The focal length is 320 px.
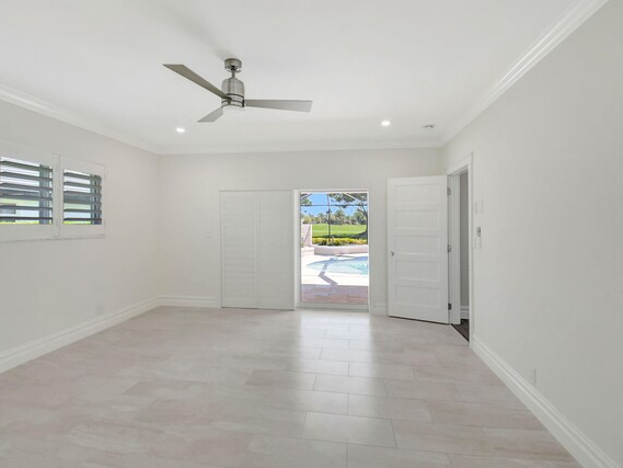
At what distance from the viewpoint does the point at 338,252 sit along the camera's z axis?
11.2m

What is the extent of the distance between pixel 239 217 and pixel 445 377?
12.0 feet

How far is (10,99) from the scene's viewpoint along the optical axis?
302 cm

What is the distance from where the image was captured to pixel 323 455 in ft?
6.18

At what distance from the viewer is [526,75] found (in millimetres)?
2424

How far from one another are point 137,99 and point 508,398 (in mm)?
4254

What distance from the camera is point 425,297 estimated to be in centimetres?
447

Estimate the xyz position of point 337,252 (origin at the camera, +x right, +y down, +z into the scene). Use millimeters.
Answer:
(922, 656, 11265)

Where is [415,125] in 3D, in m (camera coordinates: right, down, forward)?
(1.32, -1.38, 4.09)

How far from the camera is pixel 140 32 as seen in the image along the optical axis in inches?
83.8

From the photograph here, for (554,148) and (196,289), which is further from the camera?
(196,289)

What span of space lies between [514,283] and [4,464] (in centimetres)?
360

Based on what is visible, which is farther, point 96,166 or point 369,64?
point 96,166

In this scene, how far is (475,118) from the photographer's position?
11.2 feet

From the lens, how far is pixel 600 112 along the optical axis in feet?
5.56

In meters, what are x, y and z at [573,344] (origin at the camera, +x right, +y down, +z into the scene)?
(1.56, 0.66, 1.91)

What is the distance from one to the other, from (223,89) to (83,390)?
266 cm

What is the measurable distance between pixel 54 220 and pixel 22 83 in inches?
52.9

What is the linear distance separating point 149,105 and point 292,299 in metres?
3.23

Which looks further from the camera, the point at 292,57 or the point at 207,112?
the point at 207,112

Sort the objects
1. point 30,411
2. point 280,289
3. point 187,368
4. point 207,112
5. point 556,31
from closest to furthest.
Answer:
1. point 556,31
2. point 30,411
3. point 187,368
4. point 207,112
5. point 280,289

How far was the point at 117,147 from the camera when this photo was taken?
4.41m

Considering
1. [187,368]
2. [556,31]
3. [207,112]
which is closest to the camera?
[556,31]
